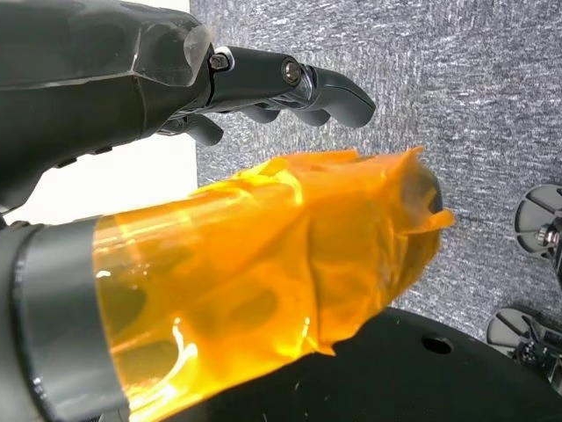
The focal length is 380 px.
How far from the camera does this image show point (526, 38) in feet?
1.00

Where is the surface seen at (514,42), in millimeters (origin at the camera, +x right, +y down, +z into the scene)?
(185, -134, 311)

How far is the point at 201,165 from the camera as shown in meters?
0.71

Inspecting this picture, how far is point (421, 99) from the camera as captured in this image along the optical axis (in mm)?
376

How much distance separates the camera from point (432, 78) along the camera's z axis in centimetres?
36.4

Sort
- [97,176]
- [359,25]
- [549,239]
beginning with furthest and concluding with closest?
1. [97,176]
2. [359,25]
3. [549,239]

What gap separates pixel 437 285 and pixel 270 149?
0.29 m

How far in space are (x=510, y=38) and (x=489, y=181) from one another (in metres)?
0.12

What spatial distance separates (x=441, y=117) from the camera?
36.5 centimetres

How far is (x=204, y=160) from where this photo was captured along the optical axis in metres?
0.70

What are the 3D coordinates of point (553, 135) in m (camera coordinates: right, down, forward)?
(0.211, -0.058, 0.304)

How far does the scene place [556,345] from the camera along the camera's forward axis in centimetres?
31.0

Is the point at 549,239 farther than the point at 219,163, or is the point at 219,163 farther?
the point at 219,163

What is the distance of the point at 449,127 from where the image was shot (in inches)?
14.22

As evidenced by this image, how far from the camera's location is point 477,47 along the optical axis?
331 millimetres

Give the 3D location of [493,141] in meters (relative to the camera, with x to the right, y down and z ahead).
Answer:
(0.182, -0.059, 0.336)

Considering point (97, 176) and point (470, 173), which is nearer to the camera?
point (470, 173)

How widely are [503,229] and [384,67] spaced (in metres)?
0.20

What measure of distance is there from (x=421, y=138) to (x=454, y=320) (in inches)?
7.32

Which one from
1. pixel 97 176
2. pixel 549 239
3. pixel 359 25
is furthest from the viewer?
pixel 97 176

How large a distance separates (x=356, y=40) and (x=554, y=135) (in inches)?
8.38

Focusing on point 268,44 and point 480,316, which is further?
point 268,44

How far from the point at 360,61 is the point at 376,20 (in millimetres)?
41
